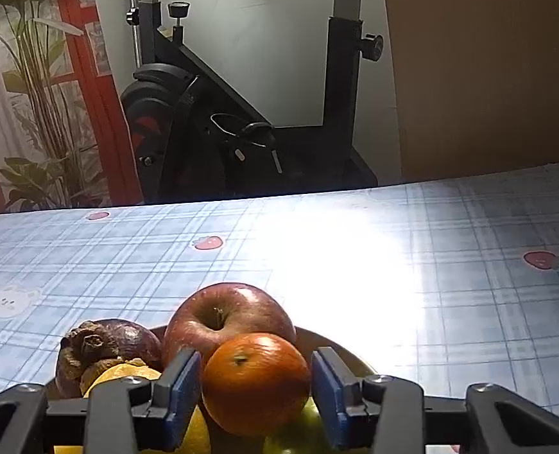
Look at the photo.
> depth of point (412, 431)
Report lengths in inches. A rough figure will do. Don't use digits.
three inches
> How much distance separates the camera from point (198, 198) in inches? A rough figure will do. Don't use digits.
forty-seven inches
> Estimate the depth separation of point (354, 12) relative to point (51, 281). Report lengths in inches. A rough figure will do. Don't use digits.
seventeen inches
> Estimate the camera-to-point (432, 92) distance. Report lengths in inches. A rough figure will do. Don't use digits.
twenty inches
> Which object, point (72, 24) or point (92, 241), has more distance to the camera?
point (72, 24)
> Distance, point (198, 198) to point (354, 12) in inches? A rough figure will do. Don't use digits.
twenty-four inches
